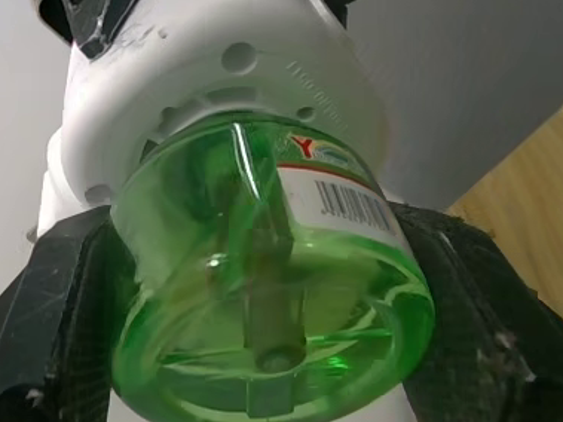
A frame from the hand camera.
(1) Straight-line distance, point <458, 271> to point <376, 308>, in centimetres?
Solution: 1.1
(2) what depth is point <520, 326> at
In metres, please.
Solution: 0.069
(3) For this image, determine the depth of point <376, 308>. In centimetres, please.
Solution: 7.2
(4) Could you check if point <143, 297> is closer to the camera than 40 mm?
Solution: nope
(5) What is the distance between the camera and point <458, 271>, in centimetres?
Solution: 7.4
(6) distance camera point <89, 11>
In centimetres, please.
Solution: 9.7
